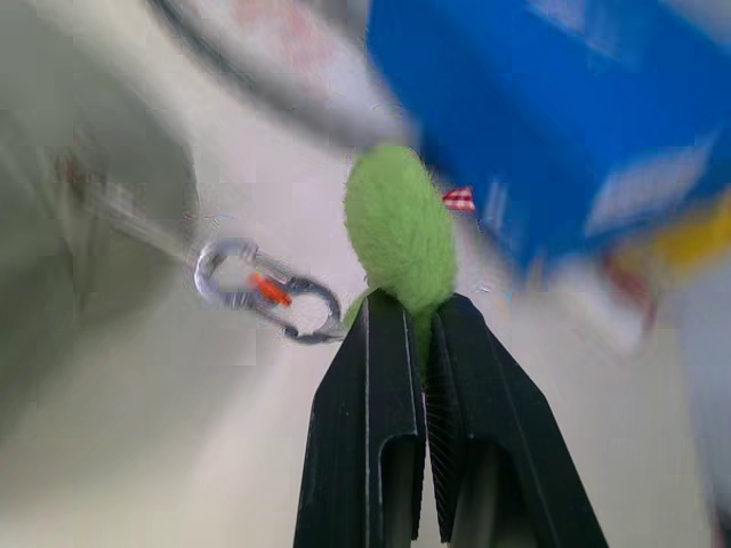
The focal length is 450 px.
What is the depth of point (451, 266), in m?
0.087
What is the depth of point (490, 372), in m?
0.068
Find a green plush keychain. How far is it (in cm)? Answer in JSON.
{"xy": [400, 228], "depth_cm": 8.3}
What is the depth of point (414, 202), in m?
0.084
